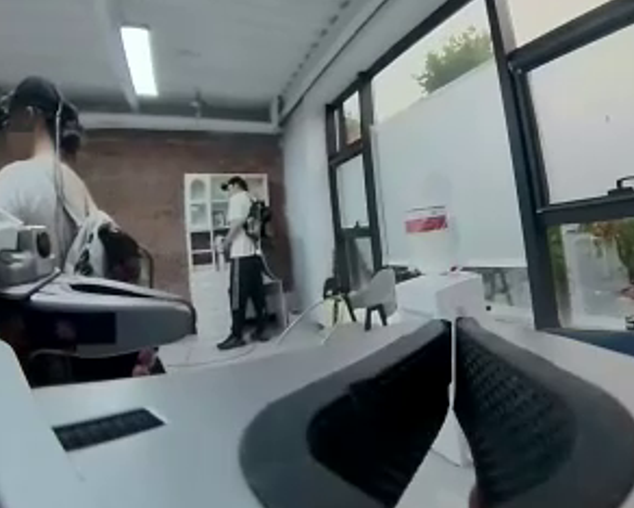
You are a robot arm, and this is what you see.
Q1. Please report the distance between the lens and point (233, 231).
A1. Around 12.4 feet.

Q2. Point (235, 53): more than 7.8 feet from the lens or not? True or false?
A2. True.

Q3. How far apart are point (339, 207) and point (216, 263) in real space, point to point?
A3. Around 5.6 feet.

